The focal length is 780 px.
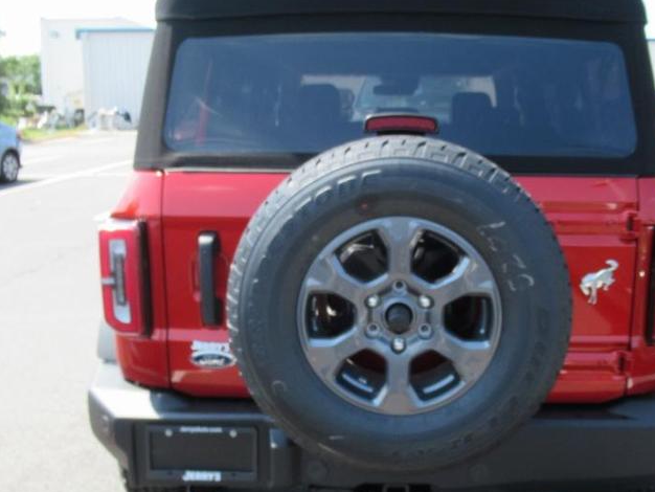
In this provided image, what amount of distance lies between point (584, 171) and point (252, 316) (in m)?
1.16

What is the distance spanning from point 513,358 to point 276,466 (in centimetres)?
84

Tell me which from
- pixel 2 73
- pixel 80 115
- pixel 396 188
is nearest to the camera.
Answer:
pixel 396 188

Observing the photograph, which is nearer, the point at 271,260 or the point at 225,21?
the point at 271,260

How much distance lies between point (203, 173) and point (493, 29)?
3.53 feet

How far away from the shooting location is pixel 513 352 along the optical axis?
83.6 inches

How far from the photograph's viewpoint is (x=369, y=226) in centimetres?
213

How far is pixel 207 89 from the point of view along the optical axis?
8.83 feet

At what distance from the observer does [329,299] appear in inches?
92.6

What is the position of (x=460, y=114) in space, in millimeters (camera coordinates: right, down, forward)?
(453, -446, 2623)

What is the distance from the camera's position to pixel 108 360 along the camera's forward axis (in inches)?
114

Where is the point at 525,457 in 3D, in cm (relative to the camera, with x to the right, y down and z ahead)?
(62, 66, 241)

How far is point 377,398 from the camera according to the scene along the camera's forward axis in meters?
2.21

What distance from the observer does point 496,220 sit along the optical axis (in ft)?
6.81

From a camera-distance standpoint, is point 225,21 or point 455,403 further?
point 225,21

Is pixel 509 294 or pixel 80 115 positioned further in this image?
pixel 80 115

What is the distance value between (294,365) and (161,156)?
0.88 m

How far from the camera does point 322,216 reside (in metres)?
2.11

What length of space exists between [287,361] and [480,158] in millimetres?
787

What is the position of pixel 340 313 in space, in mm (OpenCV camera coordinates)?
(40, 202, 2344)

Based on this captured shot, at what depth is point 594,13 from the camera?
2.53 m

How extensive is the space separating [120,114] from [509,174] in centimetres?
4715

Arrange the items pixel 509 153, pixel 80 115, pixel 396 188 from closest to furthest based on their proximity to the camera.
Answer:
pixel 396 188 → pixel 509 153 → pixel 80 115
